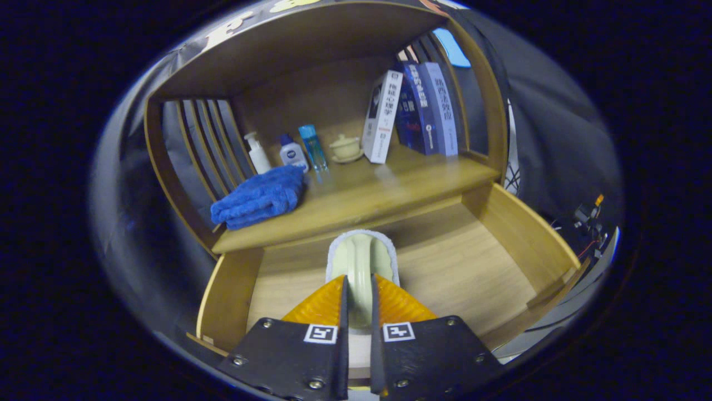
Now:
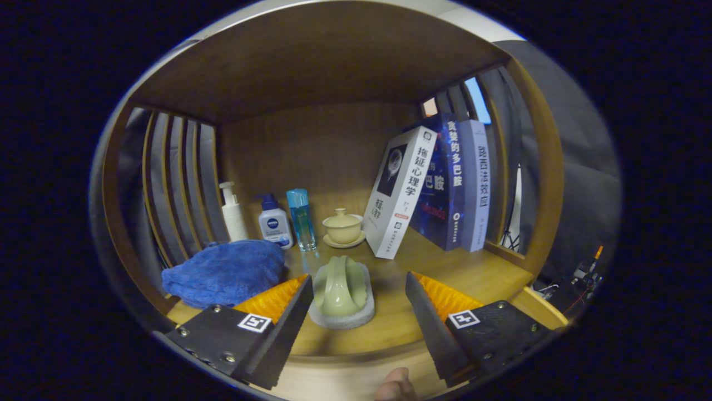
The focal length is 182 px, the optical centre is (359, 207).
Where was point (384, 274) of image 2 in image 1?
[378, 174]
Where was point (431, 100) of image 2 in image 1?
[403, 49]
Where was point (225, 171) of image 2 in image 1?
[244, 127]
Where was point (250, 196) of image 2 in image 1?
[268, 140]
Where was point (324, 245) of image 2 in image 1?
[332, 163]
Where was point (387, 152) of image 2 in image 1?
[372, 91]
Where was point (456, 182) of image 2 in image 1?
[423, 104]
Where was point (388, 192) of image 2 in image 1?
[374, 116]
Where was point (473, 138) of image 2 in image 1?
[429, 74]
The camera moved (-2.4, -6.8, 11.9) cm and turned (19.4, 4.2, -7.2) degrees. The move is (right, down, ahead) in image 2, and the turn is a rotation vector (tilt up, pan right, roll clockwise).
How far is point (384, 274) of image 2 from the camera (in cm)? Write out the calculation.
In image 1: (378, 174)
Lens distortion: too large to triangulate
Depth ≈ 24.9 cm
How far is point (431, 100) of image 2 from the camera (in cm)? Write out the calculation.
In image 1: (403, 49)
Lens distortion: too large to triangulate
Depth ≈ 33.9 cm
